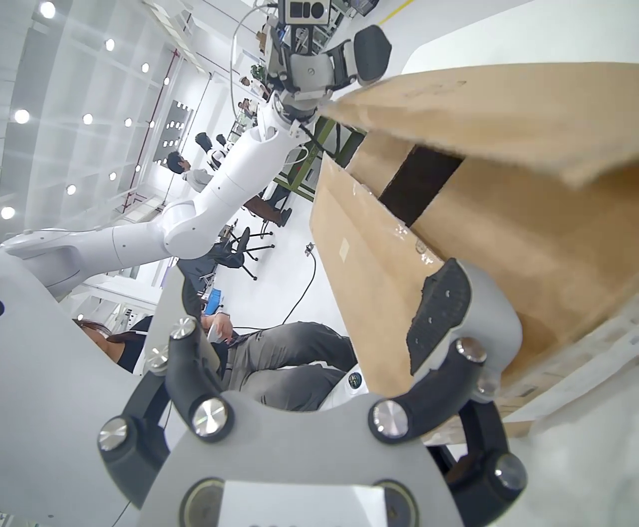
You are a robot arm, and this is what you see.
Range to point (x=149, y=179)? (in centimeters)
650.2

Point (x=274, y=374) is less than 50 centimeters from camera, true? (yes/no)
No.

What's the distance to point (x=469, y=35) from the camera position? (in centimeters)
42.7

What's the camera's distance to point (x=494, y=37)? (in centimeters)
36.7

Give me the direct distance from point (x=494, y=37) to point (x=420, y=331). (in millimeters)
573

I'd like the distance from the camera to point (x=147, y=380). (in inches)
3.1

